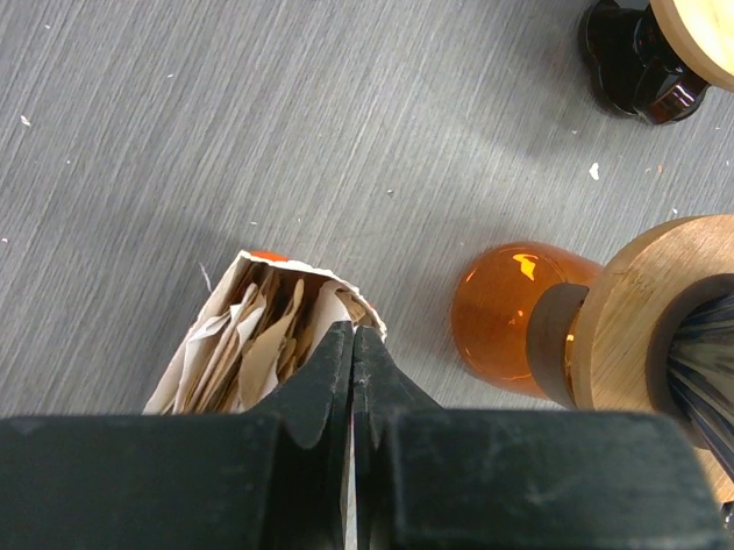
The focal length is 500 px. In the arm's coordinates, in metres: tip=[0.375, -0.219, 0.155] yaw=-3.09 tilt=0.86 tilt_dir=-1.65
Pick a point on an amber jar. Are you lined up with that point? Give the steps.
Amber jar: pixel (518, 270)
Spot straight below the gripper: (318, 299)
Gap right in the picture: about 0.103 m
Gap up in the picture: about 0.017 m
Picture right, in the arm's axes = (cos(yaw), sin(yaw)) = (cos(-3.09), sin(-3.09)) = (-0.999, -0.052)
Picture up, in the arm's axes = (-sin(yaw), cos(yaw)) = (0.052, -0.999)
Move = gap right * picture right + gap up * picture up = 0.103 * (-0.999, -0.052) + 0.017 * (0.052, -0.999) = (-0.102, -0.022) m
Goal = tip + move = (0.375, -0.219) + (-0.102, -0.022) = (0.273, -0.241) m
Distance to move = sqrt((-0.102)^2 + (-0.022)^2) = 0.104 m
Lined up (within 0.02 m)? 0.104 >= 0.02, so no
